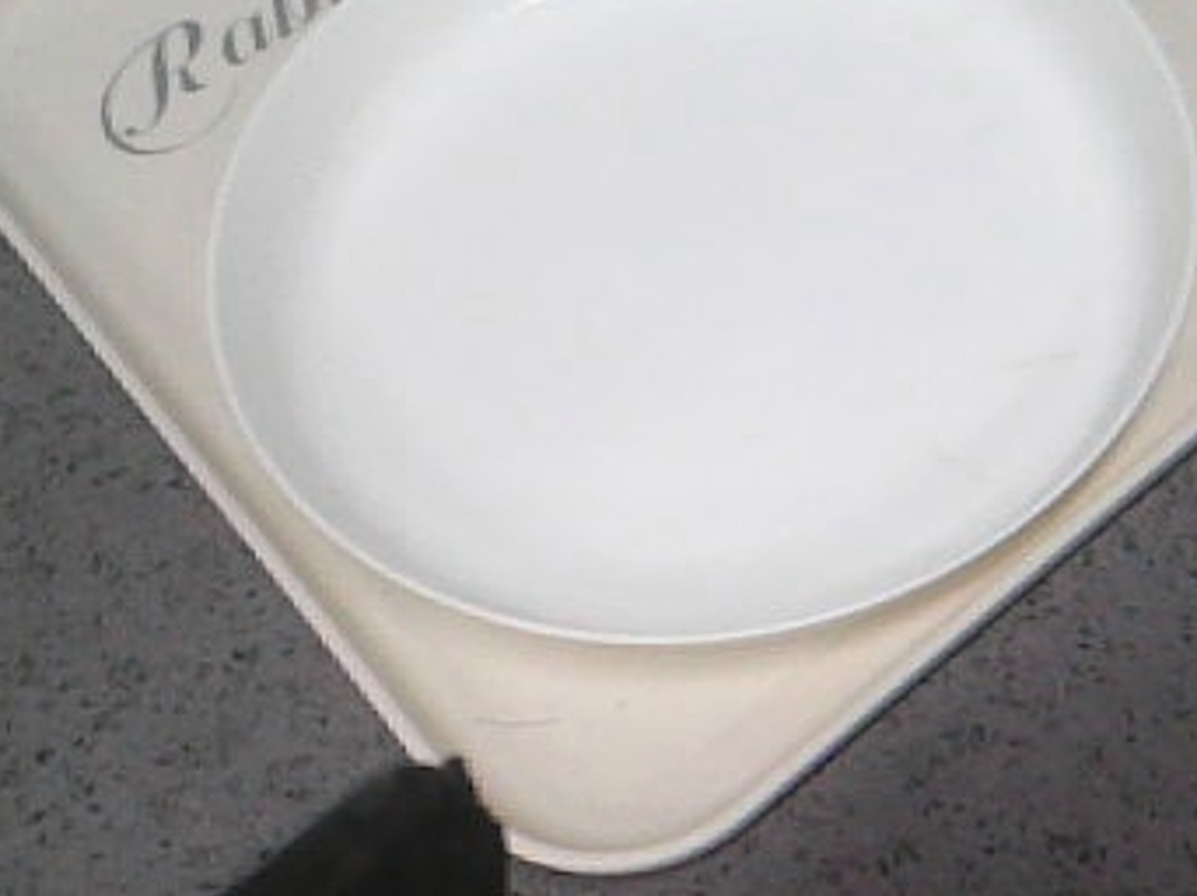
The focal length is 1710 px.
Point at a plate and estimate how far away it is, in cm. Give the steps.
Location: (701, 250)
Opposite edges: (211, 245), (1195, 245)
Size in the image = 1195 - 211 = 984 px
True size ~ 18.3 cm
Depth = focal length * true size / size in the image = 1710 * 18.3 / 984 = 31.8 cm
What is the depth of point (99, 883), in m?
0.286
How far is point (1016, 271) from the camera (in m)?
0.326
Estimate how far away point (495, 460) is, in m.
0.318
